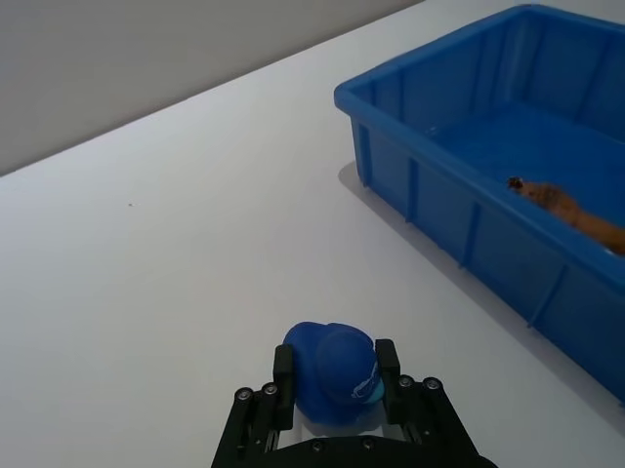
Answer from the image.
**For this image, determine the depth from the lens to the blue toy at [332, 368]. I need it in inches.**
5.3 inches

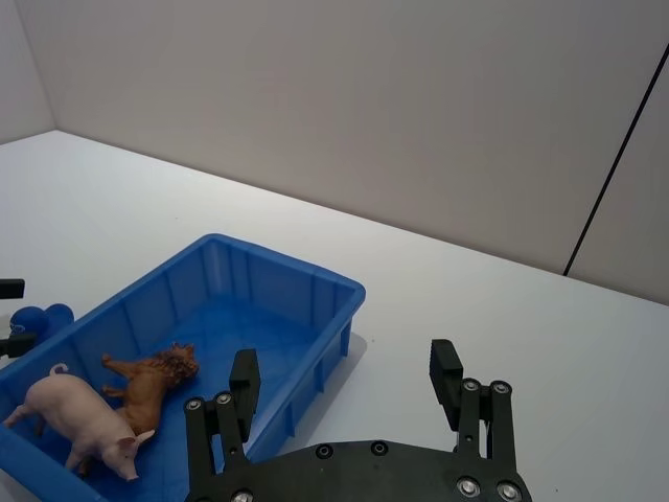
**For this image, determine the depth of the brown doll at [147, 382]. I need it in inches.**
12.3 inches

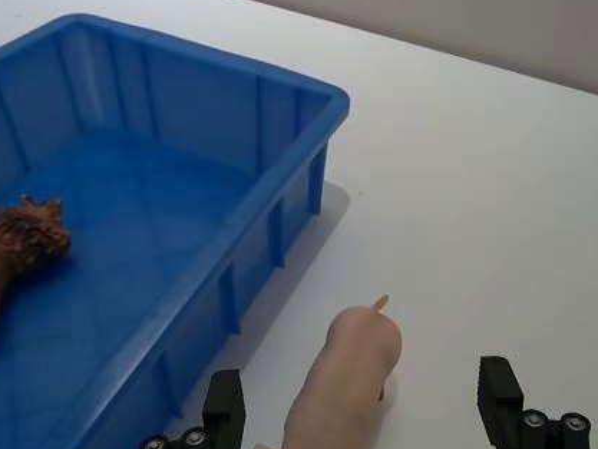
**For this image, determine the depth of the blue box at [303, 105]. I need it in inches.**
11.8 inches

